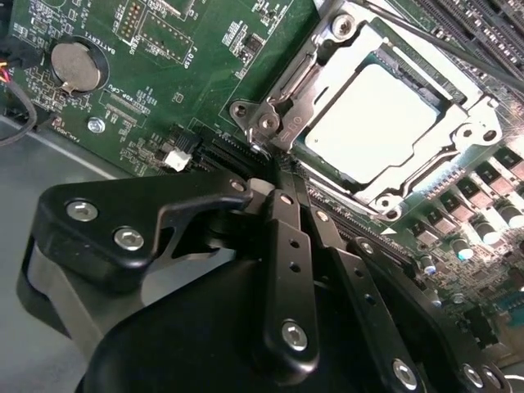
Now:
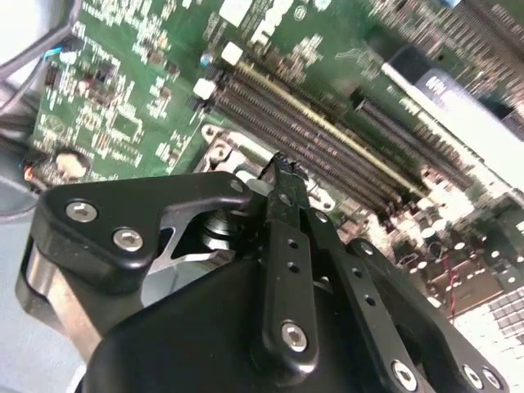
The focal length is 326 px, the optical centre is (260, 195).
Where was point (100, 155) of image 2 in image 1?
[126, 47]
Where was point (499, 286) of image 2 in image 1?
out of view
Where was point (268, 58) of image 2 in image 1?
out of view
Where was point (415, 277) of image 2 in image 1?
out of view
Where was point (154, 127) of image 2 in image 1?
out of view
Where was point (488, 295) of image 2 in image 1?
out of view
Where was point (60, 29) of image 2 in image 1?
out of view
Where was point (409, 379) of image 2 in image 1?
on the gripper
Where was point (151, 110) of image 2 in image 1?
out of view
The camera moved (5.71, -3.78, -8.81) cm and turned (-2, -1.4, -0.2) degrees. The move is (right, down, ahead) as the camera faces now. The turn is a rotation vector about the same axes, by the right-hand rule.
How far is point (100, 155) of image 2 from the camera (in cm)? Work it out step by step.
Match in image 1: (126, 47)
Lens distortion: small
Without the rotation = (126, 47) rotated by (2, 1.4, 0.2) degrees = (134, 34)
Parallax in y = 34 - 155 = -121 px
Pixels from centre = 34 - 195 = -161 px
Depth = (focal length * move down - pixels from centre * move ahead) / parallax = (326 * (-3.78) - (-161) * (-8.81)) / (-121) = (-1232.28 - 1418.41) / (-121) = -2650.69 / (-121) = 21.9 cm
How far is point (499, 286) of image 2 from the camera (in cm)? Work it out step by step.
Match in image 1: out of view, so can't triangulate
Estimated depth ~ 21.1 cm
